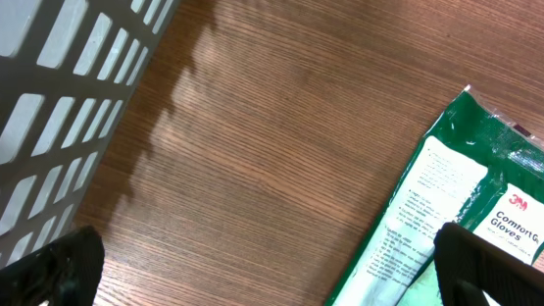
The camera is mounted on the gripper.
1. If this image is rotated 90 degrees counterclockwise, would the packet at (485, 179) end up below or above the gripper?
above
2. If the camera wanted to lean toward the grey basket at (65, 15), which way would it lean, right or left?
left
